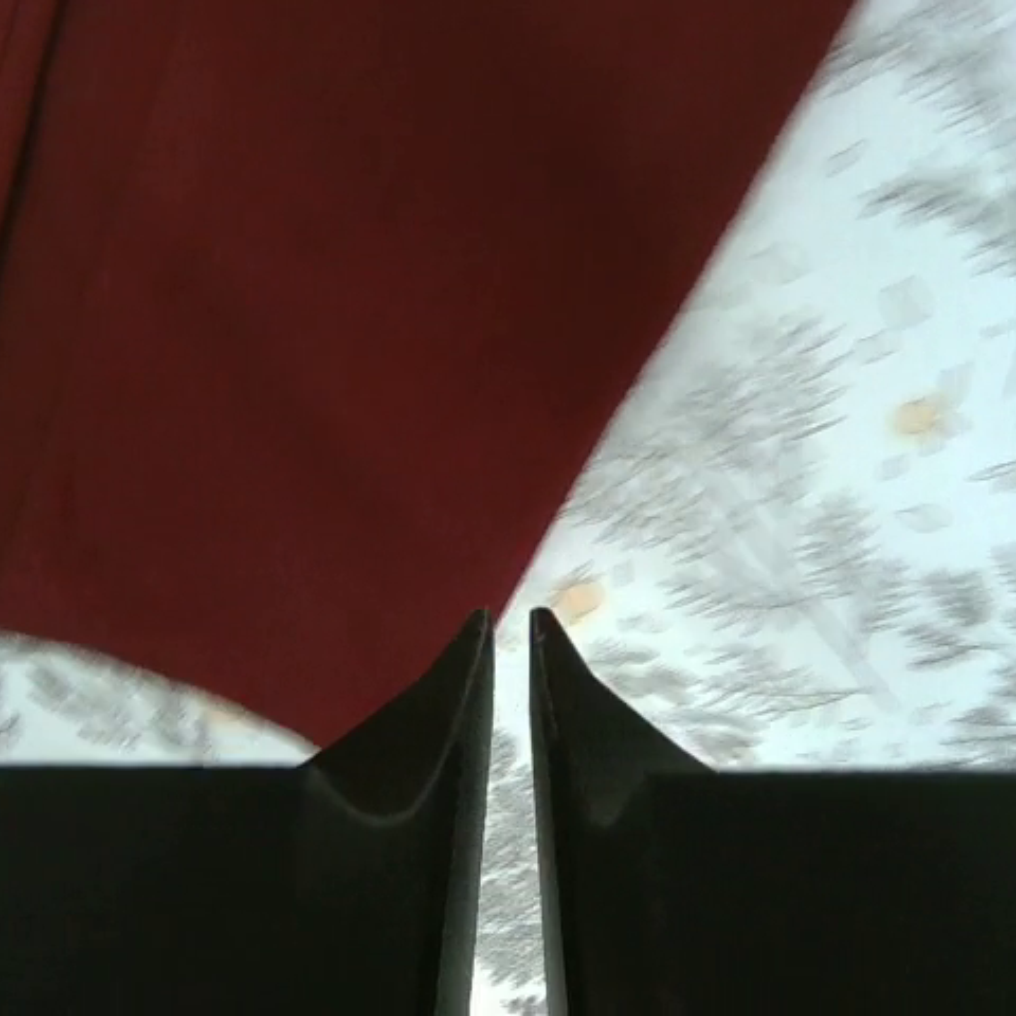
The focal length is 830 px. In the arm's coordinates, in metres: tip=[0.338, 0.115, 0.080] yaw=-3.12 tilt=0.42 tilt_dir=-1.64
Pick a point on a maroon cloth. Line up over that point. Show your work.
Maroon cloth: at (327, 295)
Going straight down, the gripper lands at: (503, 482)
Gap right in the picture ≈ -0.039 m
Gap up in the picture ≈ 0.046 m
Picture right, in the arm's axes = (cos(yaw), sin(yaw)) = (cos(-3.12), sin(-3.12)) = (-1.000, -0.022)
Picture up, in the arm's axes = (-sin(yaw), cos(yaw)) = (0.022, -1.000)
Move = gap right * picture right + gap up * picture up = -0.039 * (-1.000, -0.022) + 0.046 * (0.022, -1.000) = (0.040, -0.045) m
New position = tip + move = (0.338, 0.115) + (0.040, -0.045) = (0.378, 0.070) m
Length of the move = sqrt(0.040^2 + (-0.045)^2) = 0.060 m
Lined up before the move (within 0.02 m)? 0.060 >= 0.02, so no
